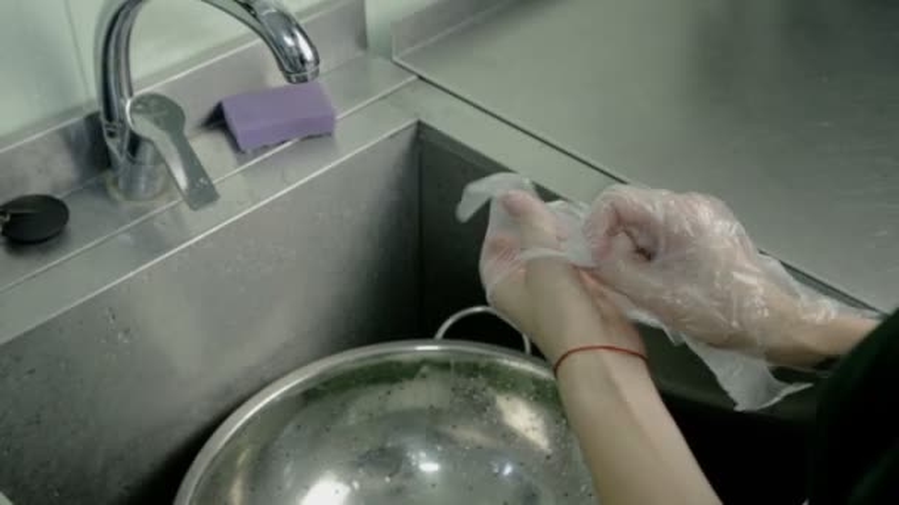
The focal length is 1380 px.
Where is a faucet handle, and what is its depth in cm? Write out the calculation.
Position in the image: (172, 145)
Opposite edges: (141, 95), (207, 204)
Size in pixels = √((207 − 141)² + (204 − 95)²) = 127 px
Physical size ≈ 9.7 cm
Depth = focal length × physical size ÷ size in pixels = 1380 × 9.7 ÷ 127 = 105.4 cm
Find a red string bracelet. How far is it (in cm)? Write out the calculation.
Position in the image: (596, 347)
Opposite edges: (556, 361), (645, 355)
Size in pixels = √((645 − 556)² + (361 − 355)²) = 89 px
Physical size ≈ 6.3 cm
Depth = focal length × physical size ÷ size in pixels = 1380 × 6.3 ÷ 89 = 97.7 cm
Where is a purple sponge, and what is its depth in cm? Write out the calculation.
Position in the image: (278, 115)
Opposite edges: (225, 120), (333, 108)
Size in pixels = √((333 − 225)² + (120 − 108)²) = 109 px
Physical size ≈ 9.1 cm
Depth = focal length × physical size ÷ size in pixels = 1380 × 9.1 ÷ 109 = 115.2 cm
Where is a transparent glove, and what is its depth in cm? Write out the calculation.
Position in the image: (700, 272)
Opposite edges: (593, 210), (824, 322)
Size in pixels = √((824 − 593)² + (322 − 210)²) = 257 px
Physical size ≈ 18.6 cm
Depth = focal length × physical size ÷ size in pixels = 1380 × 18.6 ÷ 257 = 99.9 cm
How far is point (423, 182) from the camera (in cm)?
123.1
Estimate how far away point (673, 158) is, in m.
1.162
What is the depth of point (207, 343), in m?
1.118
